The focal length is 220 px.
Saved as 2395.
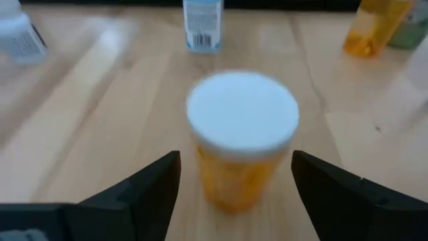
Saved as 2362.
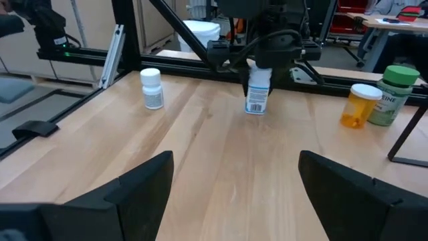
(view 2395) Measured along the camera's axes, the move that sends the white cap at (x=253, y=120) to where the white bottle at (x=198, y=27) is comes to 3.1 cm to the left, 9.2 cm up and 13.0 cm forward.
